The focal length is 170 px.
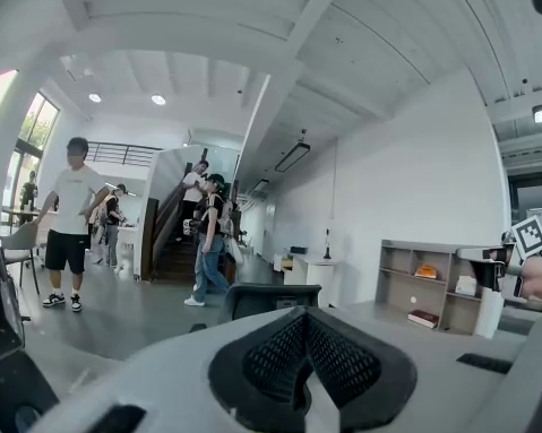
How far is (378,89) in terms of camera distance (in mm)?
1354

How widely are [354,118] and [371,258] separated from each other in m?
1.805

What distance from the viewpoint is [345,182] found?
2163 mm

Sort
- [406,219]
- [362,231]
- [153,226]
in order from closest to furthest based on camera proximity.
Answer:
1. [406,219]
2. [362,231]
3. [153,226]

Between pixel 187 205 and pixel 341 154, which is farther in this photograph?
pixel 187 205

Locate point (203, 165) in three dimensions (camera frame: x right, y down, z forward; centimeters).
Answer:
(-141.7, -104.5, 347.2)

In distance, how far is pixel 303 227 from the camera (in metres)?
3.193

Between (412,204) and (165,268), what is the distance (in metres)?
3.688

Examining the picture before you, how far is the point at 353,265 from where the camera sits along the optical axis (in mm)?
1809

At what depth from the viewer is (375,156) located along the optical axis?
168.2 cm

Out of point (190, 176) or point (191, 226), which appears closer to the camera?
point (191, 226)

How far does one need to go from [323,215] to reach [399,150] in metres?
1.493

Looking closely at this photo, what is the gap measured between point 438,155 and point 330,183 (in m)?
1.603

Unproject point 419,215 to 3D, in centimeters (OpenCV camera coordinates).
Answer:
(124.3, -2.2, 111.6)

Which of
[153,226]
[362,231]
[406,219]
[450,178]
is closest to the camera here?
[450,178]

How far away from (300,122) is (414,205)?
74.24 inches

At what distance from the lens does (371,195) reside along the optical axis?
168.9 cm

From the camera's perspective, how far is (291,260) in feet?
7.895

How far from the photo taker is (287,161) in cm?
282.6

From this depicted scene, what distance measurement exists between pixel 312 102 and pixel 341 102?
1.124 ft

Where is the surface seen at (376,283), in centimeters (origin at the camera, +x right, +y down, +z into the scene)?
(105.2, 68.9, 145.2)

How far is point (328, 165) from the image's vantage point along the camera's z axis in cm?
263.0

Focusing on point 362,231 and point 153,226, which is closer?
point 362,231
